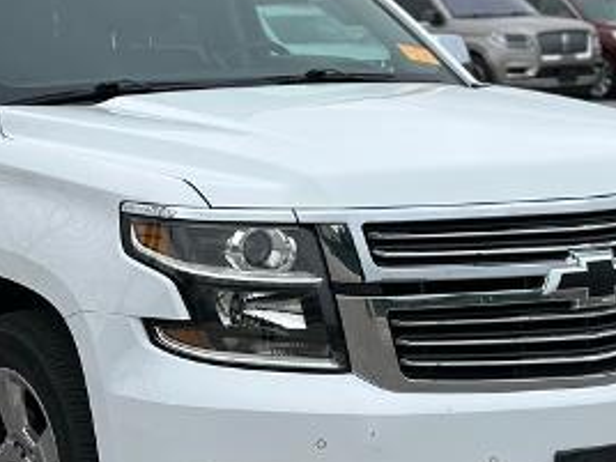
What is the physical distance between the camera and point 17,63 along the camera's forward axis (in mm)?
5507

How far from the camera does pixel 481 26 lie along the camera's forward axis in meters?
27.0

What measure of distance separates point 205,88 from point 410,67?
88 centimetres

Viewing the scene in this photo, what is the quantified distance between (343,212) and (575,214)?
0.55m

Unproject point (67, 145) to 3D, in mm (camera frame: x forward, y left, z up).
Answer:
(4826, 599, 213)

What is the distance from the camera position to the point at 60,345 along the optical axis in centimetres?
464

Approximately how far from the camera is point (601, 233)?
14.9 feet

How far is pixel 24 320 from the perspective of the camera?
477cm

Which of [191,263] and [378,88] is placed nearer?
[191,263]

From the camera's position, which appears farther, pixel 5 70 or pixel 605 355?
pixel 5 70

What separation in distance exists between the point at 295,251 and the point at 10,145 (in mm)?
1023

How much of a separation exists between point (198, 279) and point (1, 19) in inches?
64.2

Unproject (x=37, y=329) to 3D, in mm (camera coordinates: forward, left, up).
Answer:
(4710, 659, -241)

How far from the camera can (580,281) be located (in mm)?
4475

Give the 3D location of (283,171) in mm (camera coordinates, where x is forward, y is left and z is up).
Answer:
(4430, 55, 136)

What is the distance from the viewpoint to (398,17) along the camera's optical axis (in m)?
6.57

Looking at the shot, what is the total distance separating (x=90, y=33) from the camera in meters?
5.72

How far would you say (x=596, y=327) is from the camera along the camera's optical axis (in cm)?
451

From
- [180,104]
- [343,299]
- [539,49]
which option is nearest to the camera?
[343,299]

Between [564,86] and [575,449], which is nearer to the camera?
[575,449]

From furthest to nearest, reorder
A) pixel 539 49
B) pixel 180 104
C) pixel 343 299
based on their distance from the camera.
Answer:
pixel 539 49, pixel 180 104, pixel 343 299

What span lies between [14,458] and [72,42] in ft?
4.52

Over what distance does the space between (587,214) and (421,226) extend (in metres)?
0.41
